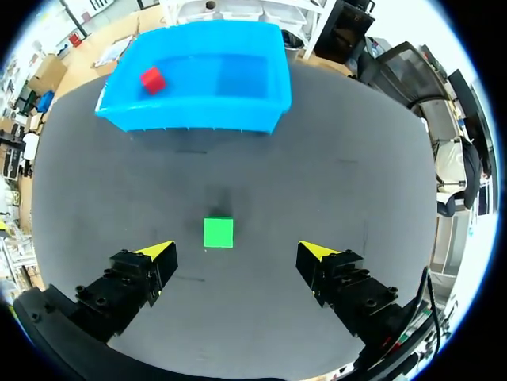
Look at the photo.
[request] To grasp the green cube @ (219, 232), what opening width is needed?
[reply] roughly 29 mm
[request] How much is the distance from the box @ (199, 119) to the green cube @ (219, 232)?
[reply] Roughly 123 mm in a straight line.
